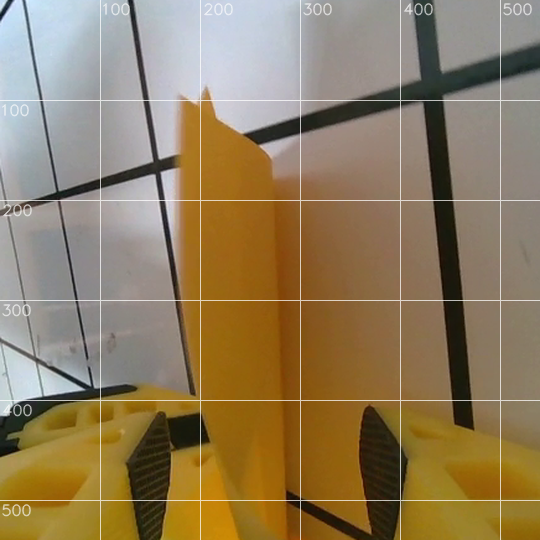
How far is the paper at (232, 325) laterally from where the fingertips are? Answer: Left: 0.7 centimeters
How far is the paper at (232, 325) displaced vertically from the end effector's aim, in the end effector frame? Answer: Up: 1.5 centimeters
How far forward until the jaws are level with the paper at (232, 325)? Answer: 1.5 centimeters
